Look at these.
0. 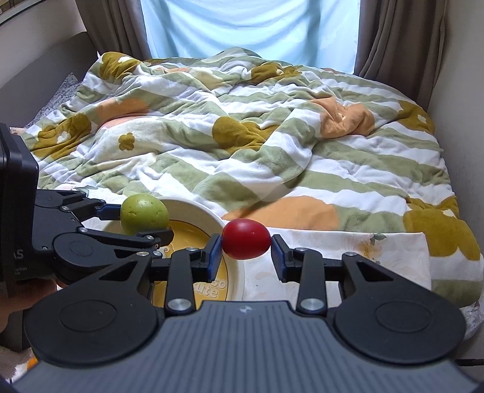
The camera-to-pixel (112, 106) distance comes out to 73 cm.
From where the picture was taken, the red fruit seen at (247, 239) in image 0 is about 13 cm away.
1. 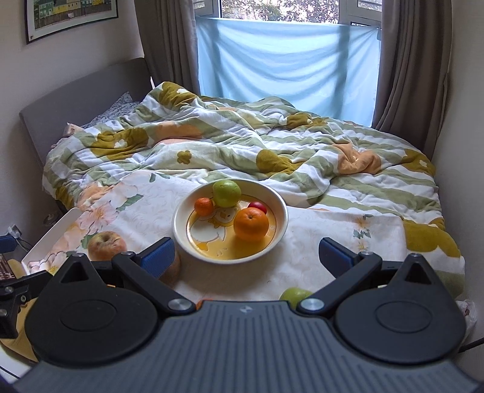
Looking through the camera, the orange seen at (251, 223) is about 34 cm away.
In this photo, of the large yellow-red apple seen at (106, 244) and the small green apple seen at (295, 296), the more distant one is the large yellow-red apple.
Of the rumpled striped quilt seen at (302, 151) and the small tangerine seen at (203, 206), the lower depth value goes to the small tangerine.
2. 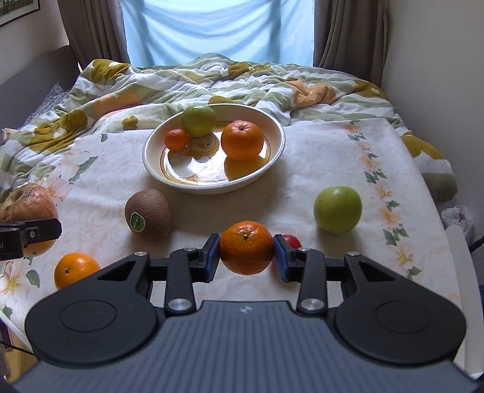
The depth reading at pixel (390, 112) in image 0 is 67 cm.
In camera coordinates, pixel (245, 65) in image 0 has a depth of 91 cm.
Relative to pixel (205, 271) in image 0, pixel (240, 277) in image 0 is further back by 11 cm.
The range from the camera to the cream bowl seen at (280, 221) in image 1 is 38 cm.
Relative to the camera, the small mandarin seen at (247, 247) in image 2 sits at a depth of 12 cm.
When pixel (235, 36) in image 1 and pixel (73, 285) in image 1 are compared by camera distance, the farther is pixel (235, 36) in image 1.
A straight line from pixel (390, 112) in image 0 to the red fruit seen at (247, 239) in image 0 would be 81 cm long.
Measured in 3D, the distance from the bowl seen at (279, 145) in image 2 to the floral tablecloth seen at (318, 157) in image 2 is 7 cm.
